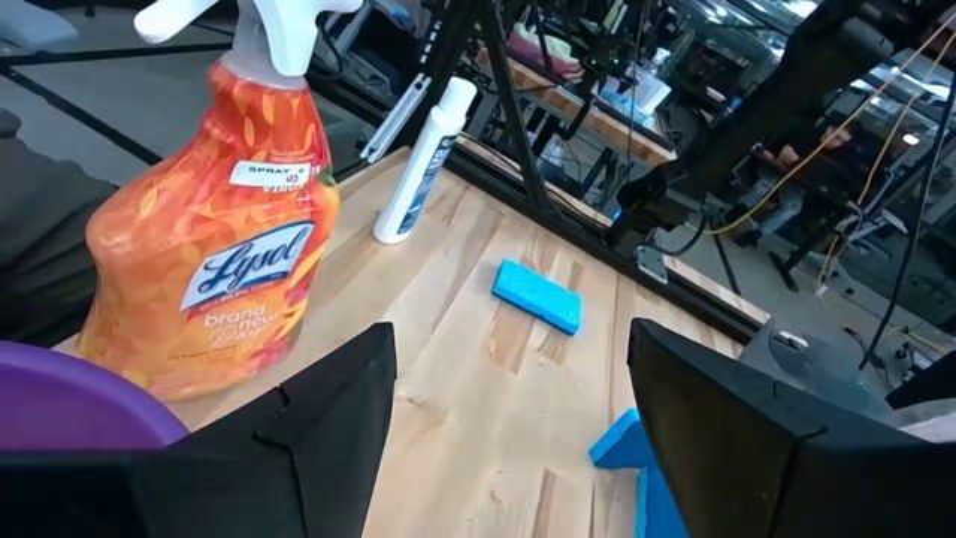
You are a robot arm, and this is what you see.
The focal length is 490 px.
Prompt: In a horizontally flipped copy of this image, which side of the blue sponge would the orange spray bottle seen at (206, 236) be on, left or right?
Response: right

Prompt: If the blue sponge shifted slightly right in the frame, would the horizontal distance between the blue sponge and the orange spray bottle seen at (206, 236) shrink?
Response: no

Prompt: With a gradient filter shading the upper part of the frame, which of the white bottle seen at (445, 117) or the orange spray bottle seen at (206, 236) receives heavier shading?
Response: the white bottle

